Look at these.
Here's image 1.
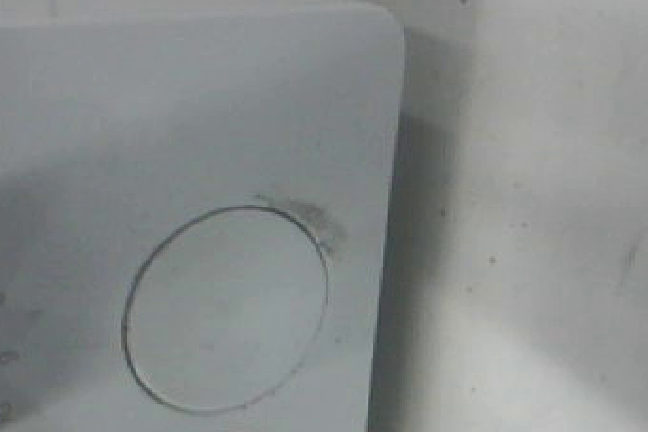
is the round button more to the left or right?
left
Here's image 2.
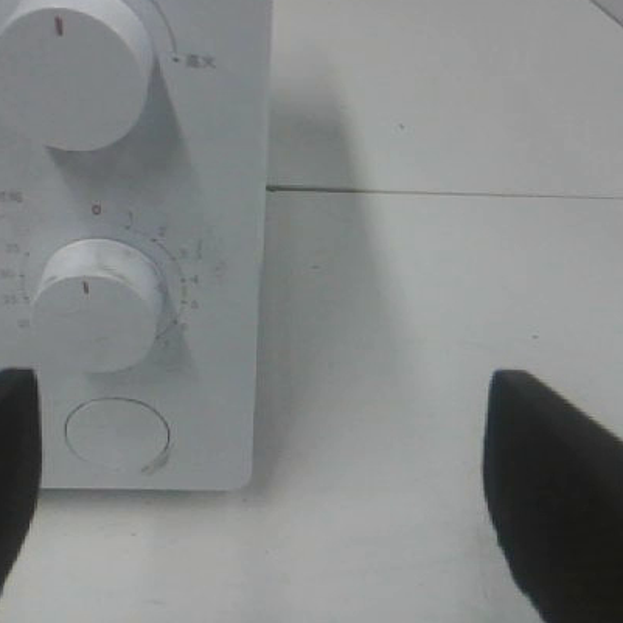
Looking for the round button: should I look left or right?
left
